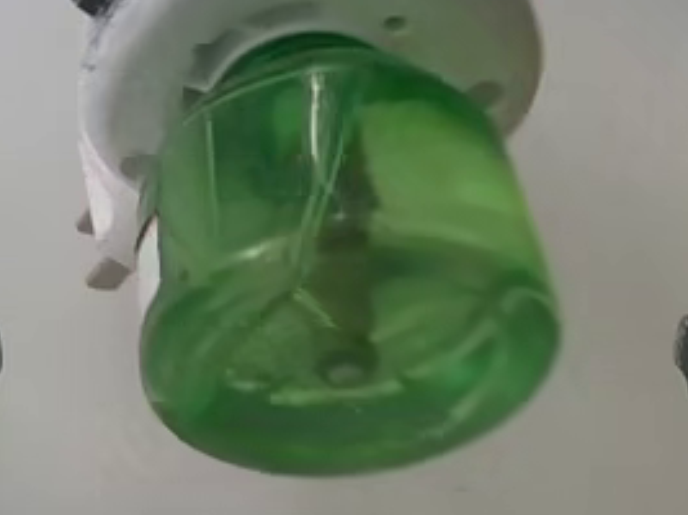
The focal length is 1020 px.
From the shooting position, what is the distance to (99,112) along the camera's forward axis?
123 mm

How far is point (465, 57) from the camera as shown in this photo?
5.02 inches

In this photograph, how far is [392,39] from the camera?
122 mm

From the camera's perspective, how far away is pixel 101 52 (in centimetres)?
11.9

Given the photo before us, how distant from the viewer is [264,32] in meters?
0.117
